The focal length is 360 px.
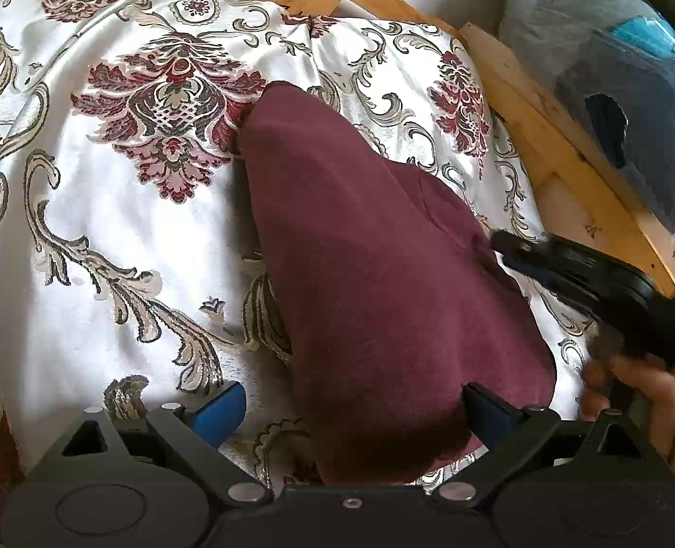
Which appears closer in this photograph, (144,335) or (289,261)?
(144,335)

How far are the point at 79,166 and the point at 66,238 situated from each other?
50mm

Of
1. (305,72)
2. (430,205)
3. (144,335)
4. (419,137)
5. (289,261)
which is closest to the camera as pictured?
(144,335)

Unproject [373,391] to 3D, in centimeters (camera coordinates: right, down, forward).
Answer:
(1.4, 4.5, 13.2)

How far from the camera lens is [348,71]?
37.5cm

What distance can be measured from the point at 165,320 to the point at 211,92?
18.4 cm

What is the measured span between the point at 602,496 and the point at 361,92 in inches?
16.17

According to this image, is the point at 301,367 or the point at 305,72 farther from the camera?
the point at 305,72

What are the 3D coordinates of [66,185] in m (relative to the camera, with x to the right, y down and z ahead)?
(-0.148, -0.052, 0.151)

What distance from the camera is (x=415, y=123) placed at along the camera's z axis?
0.384 metres

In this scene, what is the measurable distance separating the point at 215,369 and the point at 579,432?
144mm

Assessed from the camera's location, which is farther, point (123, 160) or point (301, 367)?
point (123, 160)

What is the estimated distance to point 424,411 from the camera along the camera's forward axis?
0.128 m

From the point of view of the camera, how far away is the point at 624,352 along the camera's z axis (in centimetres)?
18.4

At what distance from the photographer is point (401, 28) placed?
1.406 feet

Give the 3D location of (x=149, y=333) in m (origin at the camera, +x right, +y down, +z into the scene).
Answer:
(-0.083, 0.025, 0.142)

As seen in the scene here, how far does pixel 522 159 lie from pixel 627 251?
0.223m

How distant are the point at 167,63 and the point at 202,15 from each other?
138 millimetres

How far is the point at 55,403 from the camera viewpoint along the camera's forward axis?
97 millimetres

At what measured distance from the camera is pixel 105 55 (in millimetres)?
196

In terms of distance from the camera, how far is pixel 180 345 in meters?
0.148

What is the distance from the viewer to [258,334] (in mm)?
181

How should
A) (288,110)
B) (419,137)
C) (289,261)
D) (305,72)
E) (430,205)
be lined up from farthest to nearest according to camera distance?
(419,137) > (305,72) > (430,205) > (288,110) > (289,261)
